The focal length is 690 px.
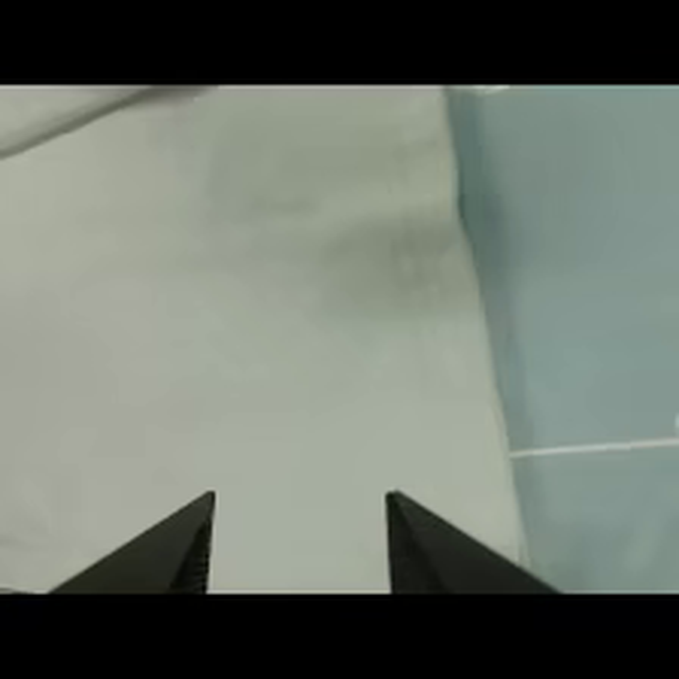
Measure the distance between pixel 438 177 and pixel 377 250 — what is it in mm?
32

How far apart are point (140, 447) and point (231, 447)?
0.05 m

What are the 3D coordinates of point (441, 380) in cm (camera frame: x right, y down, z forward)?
(5.1, 0.1, 24.3)

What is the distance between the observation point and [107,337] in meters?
0.32

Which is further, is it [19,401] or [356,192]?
[19,401]

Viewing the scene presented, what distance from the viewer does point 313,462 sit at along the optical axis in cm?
28.0

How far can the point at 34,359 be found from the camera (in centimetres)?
34.6

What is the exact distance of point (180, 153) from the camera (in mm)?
271

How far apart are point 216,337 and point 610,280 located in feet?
0.49

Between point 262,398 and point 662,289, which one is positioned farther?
point 262,398

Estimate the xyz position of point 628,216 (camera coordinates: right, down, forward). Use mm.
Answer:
(96, -46, 201)

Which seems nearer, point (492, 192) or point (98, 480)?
point (492, 192)

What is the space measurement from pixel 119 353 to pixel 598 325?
0.20 meters

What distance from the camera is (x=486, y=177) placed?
0.22 meters

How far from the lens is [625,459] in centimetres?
22.0

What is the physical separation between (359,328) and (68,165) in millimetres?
150

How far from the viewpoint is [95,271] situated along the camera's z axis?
1.018 feet

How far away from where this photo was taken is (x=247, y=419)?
11.43 inches

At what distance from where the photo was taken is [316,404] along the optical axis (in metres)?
0.27

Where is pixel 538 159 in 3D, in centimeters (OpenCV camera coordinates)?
(7.3, -6.6, 20.9)

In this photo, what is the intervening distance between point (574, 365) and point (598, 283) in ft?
0.09
